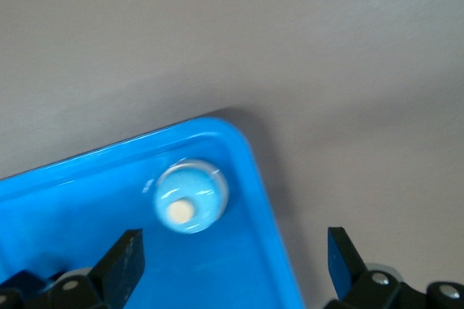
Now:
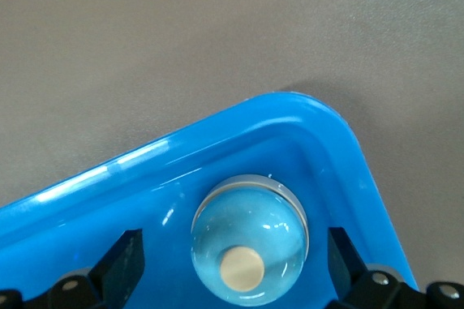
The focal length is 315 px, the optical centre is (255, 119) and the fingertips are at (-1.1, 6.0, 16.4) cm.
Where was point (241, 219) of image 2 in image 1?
[184, 186]
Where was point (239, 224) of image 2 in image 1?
[183, 189]
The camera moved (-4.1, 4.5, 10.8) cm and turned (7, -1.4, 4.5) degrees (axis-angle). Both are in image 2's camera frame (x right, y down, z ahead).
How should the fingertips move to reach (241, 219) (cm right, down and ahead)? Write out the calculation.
In image 1: (184, 186)
Lens distortion: small
With the camera's turn undone = (184, 186) rotated by (-7, 1.4, -4.5) degrees = (197, 232)
Shift in x = 197 - 241 = -44 px
Pixels from centre = 197 - 255 = -58 px
Depth = (focal length × move right - pixels from centre × move ahead) / shift = (315 × (-4.1) - (-58) × 10.8) / (-44) = (-1291.5 - (-626.4)) / (-44) = -665.1 / (-44) = 15.1 cm
Right of the camera = (x - centre x) × depth / focal length = (241 - 255) × 15.1 / 315 = -0.7 cm
Down from the camera = (y - centre y) × depth / focal length = (219 - 119) × 15.1 / 315 = 4.8 cm
From the fingertips = (right, down, depth) - fingertips = (-0.7, 4.8, 15.1) - (-1.1, 6.0, 16.4) = (0.4, -1.2, -1.3) cm
Between the fingers? maybe
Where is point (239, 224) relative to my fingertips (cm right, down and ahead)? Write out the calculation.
In image 1: (183, 189)
Lens distortion: small
With the camera's turn undone = (183, 189) rotated by (-7, 1.4, -4.5) degrees = (196, 236)
Shift in x = 196 - 239 = -43 px
Pixels from centre = 196 - 255 = -59 px
Depth = (focal length × move right - pixels from centre × move ahead) / shift = (315 × (-4.1) - (-59) × 10.8) / (-43) = (-1291.5 - (-637.2)) / (-43) = -654.3 / (-43) = 15.2 cm
Right of the camera = (x - centre x) × depth / focal length = (239 - 255) × 15.2 / 315 = -0.8 cm
Down from the camera = (y - centre y) × depth / focal length = (224 - 119) × 15.2 / 315 = 5.1 cm
From the fingertips = (right, down, depth) - fingertips = (-0.8, 5.1, 15.2) - (-1.1, 6.0, 16.4) = (0.3, -0.9, -1.2) cm
Between the fingers? maybe
